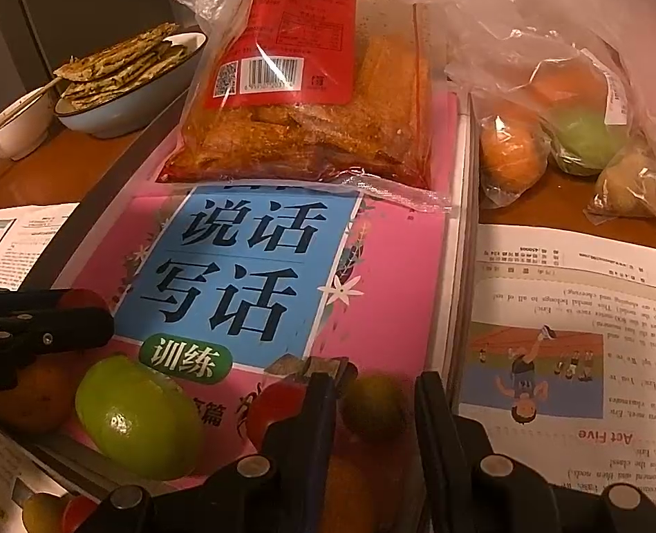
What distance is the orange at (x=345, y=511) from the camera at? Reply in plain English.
Approximately 9.8 centimeters.
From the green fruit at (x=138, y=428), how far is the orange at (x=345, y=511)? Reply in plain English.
It's about 7.0 centimeters.
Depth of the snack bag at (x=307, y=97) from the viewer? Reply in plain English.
21.3 centimeters.
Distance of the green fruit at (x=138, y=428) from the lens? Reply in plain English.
Maybe 12.0 centimeters.
